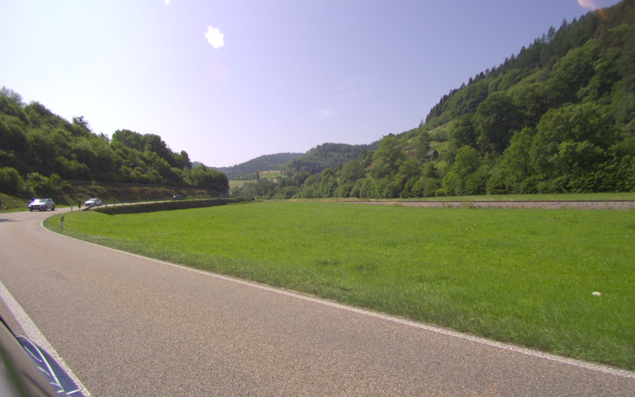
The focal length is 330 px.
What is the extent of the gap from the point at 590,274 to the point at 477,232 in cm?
955

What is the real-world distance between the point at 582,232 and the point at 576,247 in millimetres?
4741

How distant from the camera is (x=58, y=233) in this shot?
17.5 meters

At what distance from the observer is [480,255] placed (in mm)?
11776

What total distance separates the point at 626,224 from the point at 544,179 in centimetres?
6240

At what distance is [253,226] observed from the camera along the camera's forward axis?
99.6 feet

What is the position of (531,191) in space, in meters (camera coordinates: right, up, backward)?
(45.91, 1.55, -72.56)

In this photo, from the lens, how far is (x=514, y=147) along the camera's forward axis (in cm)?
7704

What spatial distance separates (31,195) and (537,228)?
75694 millimetres

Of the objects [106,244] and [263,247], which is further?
[263,247]

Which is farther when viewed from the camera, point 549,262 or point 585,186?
point 585,186

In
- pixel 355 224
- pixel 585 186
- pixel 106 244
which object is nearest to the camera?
pixel 106 244

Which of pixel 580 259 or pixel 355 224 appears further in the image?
pixel 355 224

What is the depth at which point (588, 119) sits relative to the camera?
65.2 metres

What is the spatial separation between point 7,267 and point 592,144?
78913mm

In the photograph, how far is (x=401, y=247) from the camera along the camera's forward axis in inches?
557

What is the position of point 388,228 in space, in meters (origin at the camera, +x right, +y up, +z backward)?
(4.69, -1.93, -22.19)

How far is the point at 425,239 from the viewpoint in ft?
53.5

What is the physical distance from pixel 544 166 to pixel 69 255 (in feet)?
295

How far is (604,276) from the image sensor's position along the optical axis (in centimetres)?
845

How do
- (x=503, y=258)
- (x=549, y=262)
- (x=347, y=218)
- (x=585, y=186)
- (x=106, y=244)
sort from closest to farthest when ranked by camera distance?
(x=549, y=262) → (x=503, y=258) → (x=106, y=244) → (x=347, y=218) → (x=585, y=186)

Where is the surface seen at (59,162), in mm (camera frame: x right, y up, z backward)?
(-58281, 7958, -74593)

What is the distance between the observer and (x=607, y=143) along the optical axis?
61217 millimetres
